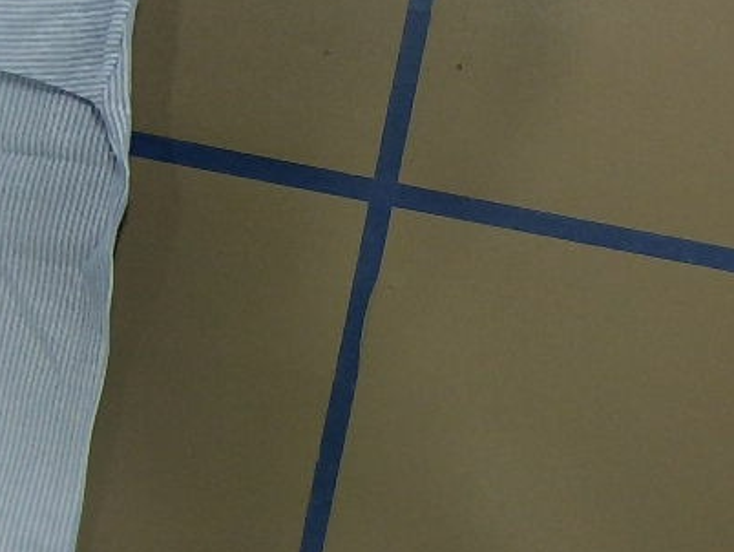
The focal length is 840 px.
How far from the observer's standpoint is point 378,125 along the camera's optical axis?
345 millimetres

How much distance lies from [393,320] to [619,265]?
98 millimetres

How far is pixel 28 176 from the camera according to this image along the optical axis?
0.347 m

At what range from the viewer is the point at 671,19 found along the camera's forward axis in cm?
33.8

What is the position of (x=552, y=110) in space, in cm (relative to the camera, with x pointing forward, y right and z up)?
(34.3, 7.7, 6.9)

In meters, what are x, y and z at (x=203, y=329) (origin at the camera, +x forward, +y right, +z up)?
(0.354, -0.066, -0.022)

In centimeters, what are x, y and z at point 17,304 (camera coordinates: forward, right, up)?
(35.5, -14.0, -1.1)

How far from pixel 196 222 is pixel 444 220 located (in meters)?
0.101

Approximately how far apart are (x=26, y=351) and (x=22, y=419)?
0.089ft

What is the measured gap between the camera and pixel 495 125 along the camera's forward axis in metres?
0.344

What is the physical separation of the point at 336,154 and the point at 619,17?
0.429ft

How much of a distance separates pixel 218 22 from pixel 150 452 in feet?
0.580

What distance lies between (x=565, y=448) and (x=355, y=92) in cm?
17.3

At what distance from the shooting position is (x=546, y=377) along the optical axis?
35.2 cm

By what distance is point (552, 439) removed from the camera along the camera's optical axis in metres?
0.354

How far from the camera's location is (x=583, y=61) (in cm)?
34.1

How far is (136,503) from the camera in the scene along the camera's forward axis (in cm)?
36.1

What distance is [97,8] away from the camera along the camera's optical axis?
1.105ft
